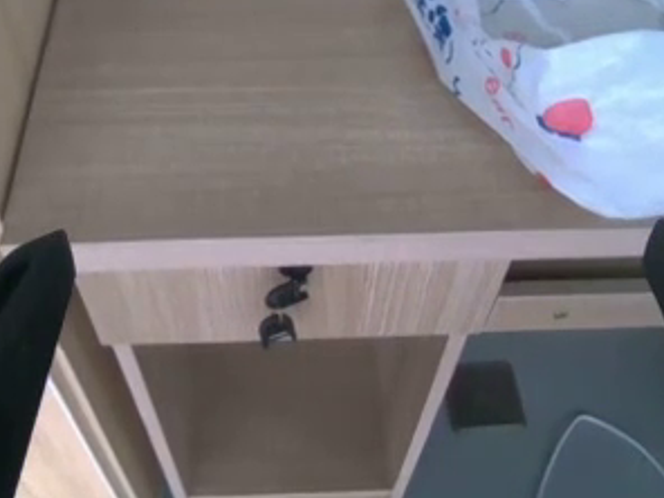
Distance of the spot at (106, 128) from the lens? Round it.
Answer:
approx. 19 inches
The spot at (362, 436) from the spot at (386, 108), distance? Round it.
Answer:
approx. 22 inches
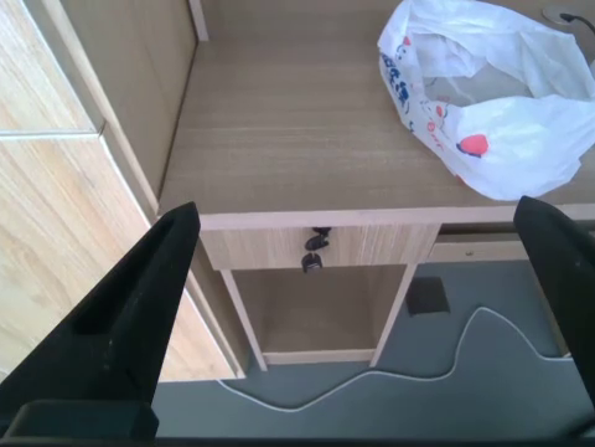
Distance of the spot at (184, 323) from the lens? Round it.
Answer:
approx. 26 inches
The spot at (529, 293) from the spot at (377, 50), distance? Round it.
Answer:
approx. 36 inches
